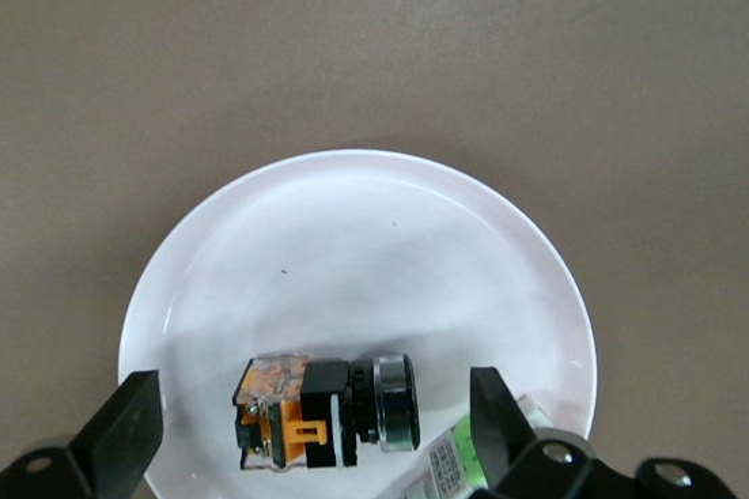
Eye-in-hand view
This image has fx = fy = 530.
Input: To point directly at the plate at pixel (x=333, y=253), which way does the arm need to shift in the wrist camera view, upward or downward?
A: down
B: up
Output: B
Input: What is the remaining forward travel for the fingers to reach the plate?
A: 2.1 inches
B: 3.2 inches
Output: A
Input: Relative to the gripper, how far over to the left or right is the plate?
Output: 0.2 inches right
